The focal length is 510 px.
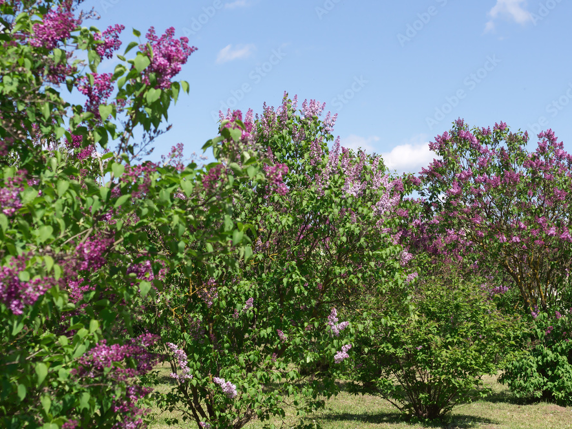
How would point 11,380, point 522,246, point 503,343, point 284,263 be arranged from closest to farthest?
point 11,380
point 284,263
point 503,343
point 522,246

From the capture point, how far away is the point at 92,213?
11.5ft

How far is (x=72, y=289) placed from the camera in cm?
404

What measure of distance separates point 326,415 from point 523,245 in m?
7.68

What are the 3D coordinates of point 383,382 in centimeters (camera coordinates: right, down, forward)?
(229, 394, 1205)

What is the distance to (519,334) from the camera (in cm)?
1307

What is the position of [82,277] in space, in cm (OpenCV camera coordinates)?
(-194, 60, 488)

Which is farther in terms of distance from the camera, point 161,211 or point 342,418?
point 342,418

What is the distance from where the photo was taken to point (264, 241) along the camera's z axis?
7.78 meters

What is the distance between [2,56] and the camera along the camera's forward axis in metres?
3.49

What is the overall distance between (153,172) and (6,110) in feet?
3.57

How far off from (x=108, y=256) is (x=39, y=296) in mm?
864

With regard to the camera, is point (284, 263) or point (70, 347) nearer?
point (70, 347)

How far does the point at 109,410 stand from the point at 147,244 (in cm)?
125

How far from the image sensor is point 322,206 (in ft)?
24.2

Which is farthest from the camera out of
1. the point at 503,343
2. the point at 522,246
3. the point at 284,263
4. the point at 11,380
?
the point at 522,246

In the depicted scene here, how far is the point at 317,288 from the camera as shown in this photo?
784cm

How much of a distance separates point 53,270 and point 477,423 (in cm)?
1313

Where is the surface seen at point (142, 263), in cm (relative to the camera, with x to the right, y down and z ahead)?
(-102, 35, 365)

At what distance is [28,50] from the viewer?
3.47 meters

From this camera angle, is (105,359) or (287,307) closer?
(105,359)

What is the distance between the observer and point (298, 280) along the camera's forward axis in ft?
23.0

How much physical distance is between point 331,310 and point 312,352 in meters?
0.79
